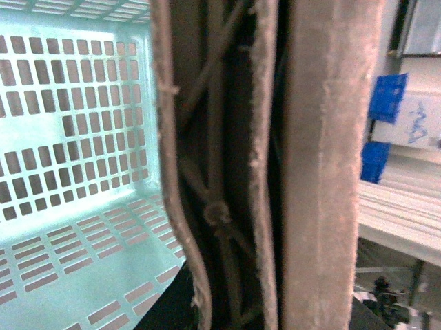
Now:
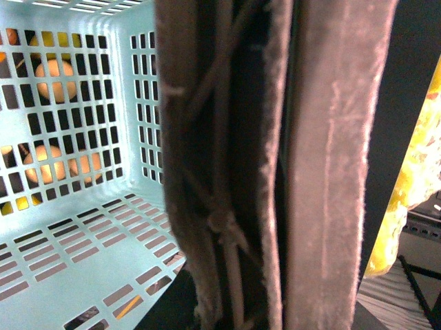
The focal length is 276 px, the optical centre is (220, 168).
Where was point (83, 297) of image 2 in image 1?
out of view
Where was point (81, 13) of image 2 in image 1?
out of view
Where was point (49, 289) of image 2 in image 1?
out of view
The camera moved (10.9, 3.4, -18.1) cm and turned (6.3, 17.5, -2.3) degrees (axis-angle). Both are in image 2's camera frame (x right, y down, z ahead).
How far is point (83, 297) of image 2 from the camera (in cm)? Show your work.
Match in image 1: out of view, so can't triangulate
Depth by eye ≈ 22.2 cm
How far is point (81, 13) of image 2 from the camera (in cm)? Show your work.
Match in image 1: out of view, so can't triangulate
Depth by eye ≈ 27.1 cm
